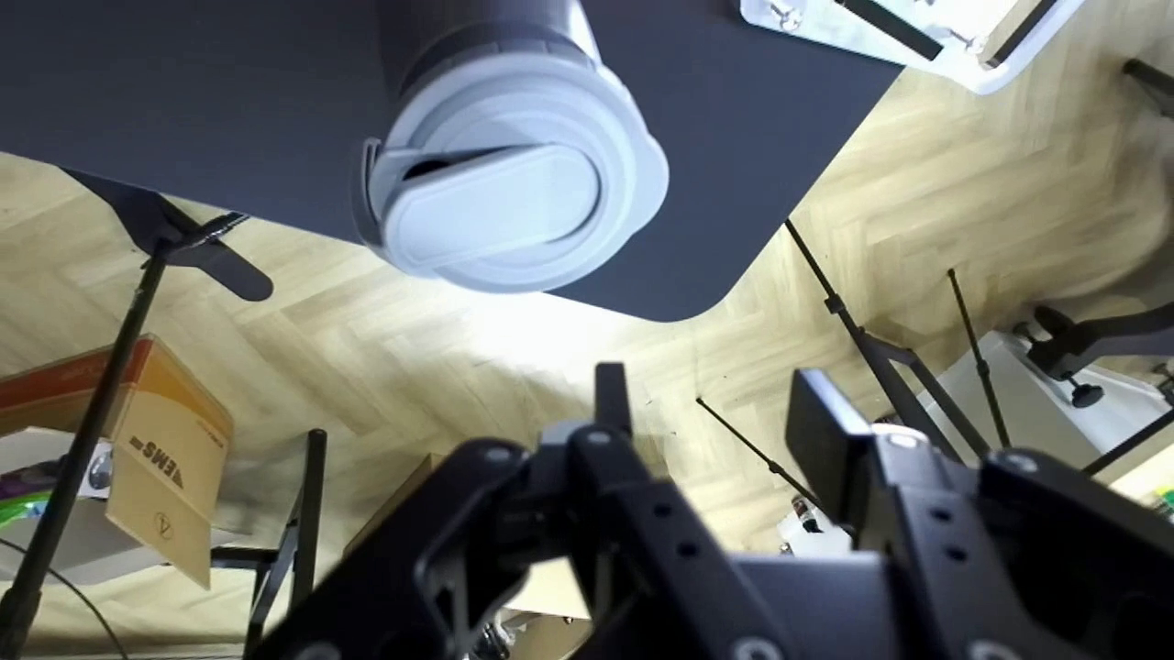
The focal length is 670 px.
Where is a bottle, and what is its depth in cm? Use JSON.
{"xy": [514, 182], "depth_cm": 21.2}
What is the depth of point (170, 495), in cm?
130.3
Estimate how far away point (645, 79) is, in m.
0.444
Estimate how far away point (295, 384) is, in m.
1.579
